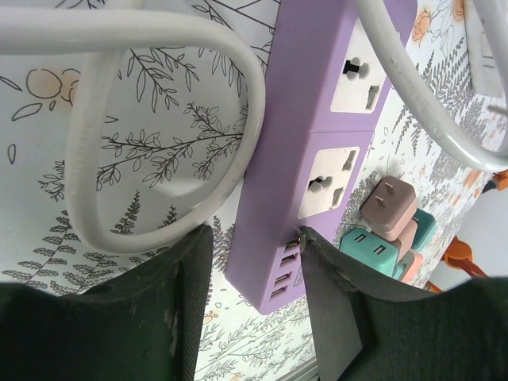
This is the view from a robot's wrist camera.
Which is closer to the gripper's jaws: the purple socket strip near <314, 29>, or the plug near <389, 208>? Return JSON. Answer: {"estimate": "purple socket strip"}
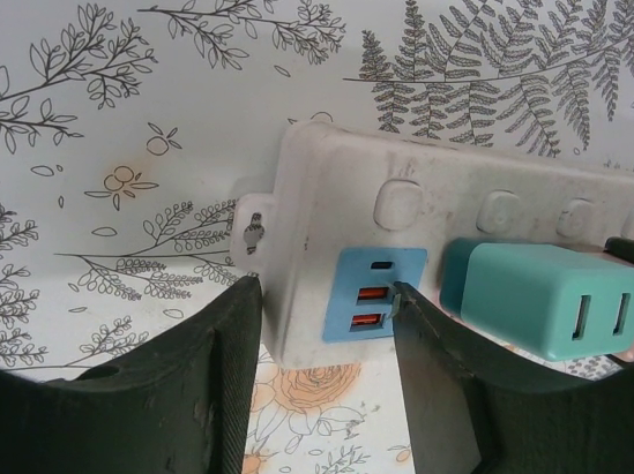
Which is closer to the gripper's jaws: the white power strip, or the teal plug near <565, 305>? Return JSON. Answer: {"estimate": "white power strip"}
